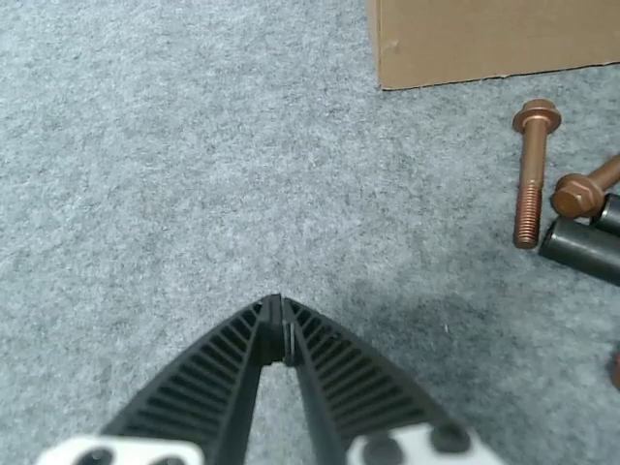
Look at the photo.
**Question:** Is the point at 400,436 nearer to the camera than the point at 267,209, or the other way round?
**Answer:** point at 400,436

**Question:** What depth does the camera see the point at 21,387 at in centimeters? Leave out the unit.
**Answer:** 19.2

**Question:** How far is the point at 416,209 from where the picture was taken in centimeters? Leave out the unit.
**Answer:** 20.8

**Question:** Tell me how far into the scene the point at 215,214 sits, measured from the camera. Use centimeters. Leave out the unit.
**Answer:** 22.3

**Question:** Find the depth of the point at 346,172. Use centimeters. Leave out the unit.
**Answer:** 22.5

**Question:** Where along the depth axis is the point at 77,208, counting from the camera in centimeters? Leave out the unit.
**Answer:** 23.7

